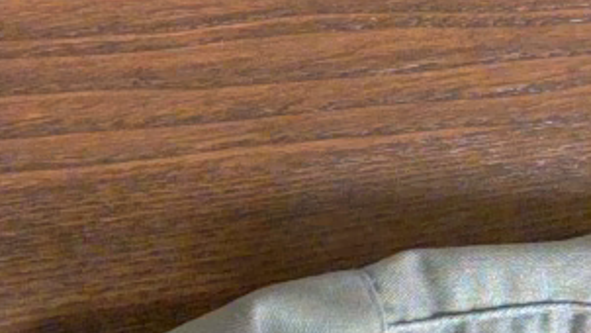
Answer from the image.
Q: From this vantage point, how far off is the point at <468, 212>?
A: Roughly 13.4 cm
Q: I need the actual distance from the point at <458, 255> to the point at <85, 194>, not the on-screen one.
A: Roughly 7.3 cm
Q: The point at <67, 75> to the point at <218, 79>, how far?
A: Roughly 2.8 cm
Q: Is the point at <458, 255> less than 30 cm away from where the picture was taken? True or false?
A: True
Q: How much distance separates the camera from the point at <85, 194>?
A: Roughly 12.3 cm
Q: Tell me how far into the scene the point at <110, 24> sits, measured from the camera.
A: Roughly 12.9 cm
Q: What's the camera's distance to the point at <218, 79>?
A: Roughly 13.0 cm
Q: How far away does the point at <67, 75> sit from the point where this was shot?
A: Roughly 12.6 cm
